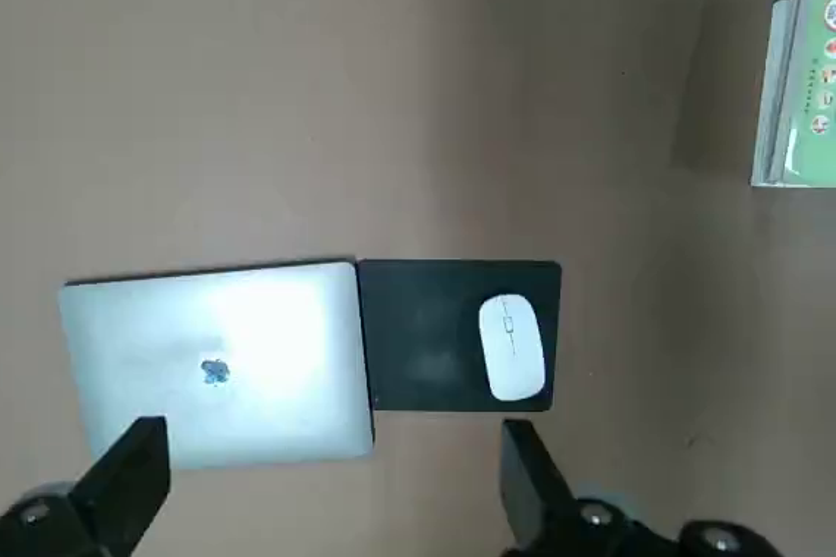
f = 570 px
1. What's the depth to the silver laptop?
a: 1275 mm
b: 580 mm
c: 264 mm
b: 580 mm
